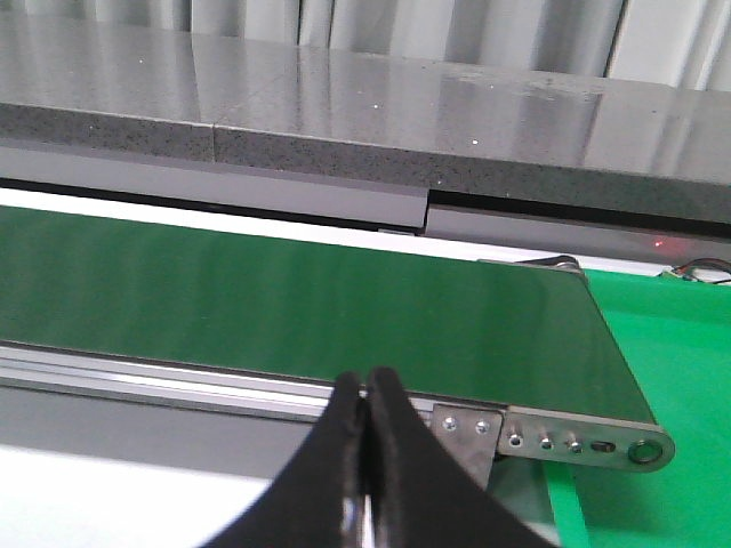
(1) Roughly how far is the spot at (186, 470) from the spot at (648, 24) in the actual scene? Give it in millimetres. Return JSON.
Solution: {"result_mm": 1110}
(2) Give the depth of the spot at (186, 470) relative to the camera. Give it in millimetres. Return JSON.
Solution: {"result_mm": 312}
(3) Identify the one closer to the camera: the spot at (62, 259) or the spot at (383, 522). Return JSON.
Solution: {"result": "spot at (383, 522)"}
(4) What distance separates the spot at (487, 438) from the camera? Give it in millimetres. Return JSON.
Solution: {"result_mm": 279}
